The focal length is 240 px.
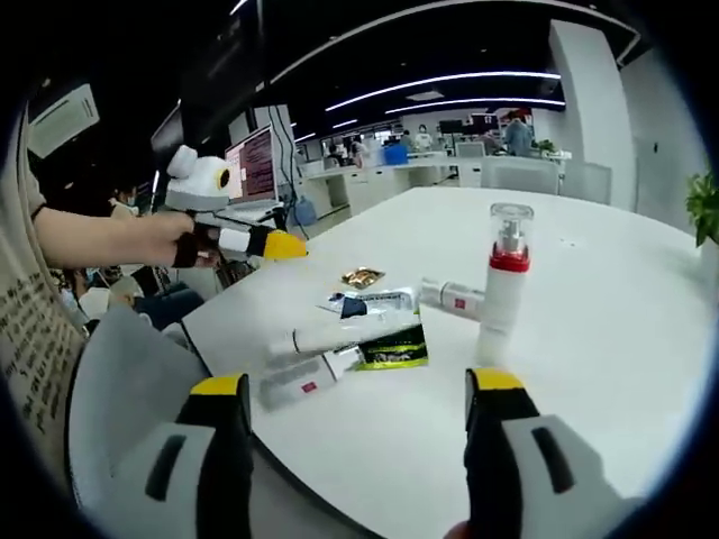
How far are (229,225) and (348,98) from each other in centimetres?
538.3

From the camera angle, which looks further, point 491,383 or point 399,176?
point 399,176

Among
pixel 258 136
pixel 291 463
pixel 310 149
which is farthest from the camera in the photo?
pixel 310 149

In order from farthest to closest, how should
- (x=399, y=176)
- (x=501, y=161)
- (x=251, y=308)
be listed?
1. (x=399, y=176)
2. (x=501, y=161)
3. (x=251, y=308)

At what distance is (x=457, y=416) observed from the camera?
6.90 inches

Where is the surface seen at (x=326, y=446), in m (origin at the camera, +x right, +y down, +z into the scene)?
(-0.029, 0.167, 0.174)

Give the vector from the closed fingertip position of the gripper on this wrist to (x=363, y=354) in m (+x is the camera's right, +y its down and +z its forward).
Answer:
(-0.004, 0.048, 0.145)

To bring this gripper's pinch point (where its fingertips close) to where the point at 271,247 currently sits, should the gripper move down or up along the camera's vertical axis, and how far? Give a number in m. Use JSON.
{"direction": "up", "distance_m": 0.076}

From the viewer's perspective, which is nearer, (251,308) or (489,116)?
(251,308)

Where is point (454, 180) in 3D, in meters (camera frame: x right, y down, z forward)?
(1.955, -1.789, 4.237)

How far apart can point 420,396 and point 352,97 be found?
5.486 metres

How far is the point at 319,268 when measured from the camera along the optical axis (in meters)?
0.516

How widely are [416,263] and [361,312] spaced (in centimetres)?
17.1

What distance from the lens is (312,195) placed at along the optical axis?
361.5 centimetres

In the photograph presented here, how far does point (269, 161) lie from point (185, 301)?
113.1 cm

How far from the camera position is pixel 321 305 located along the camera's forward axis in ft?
1.276

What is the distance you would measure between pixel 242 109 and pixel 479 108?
5890mm

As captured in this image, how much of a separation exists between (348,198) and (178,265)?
2971 mm

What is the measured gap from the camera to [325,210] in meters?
3.840

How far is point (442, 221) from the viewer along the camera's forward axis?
63.4 cm

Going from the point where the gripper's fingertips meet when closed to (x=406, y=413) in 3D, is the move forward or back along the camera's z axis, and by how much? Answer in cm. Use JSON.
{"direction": "forward", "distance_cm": 6.6}

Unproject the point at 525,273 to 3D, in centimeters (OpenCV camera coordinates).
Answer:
(13.9, 0.4, 16.0)

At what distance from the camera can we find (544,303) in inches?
10.42

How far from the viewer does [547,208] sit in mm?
598

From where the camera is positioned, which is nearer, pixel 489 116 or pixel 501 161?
pixel 501 161

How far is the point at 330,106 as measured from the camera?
4367mm

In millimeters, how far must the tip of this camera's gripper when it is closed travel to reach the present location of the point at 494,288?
126
